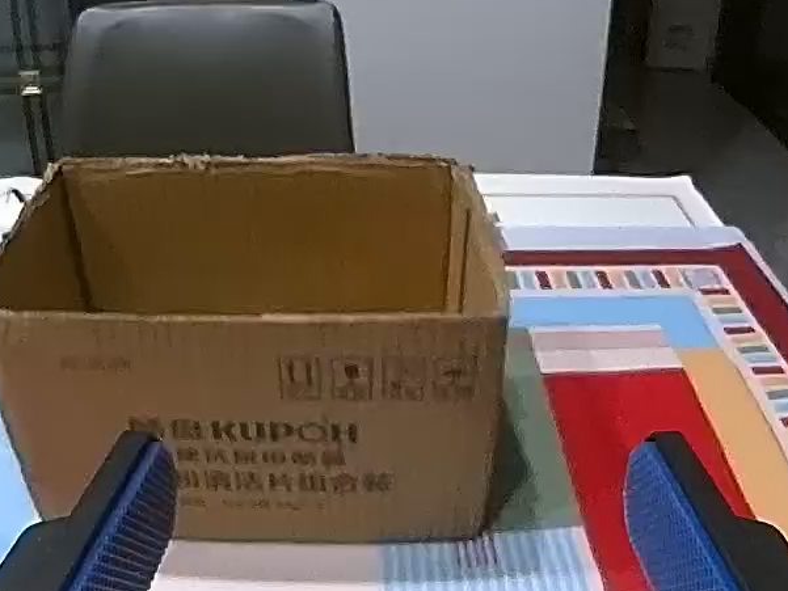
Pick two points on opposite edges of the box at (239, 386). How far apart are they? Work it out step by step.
Physical span ≈ 20.0 cm
Endpoints: (239, 160), (239, 539)
Span in pixels = 539 − 160 = 379 px
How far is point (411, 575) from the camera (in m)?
0.37
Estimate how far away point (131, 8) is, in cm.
99.5
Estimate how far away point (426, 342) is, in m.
0.32
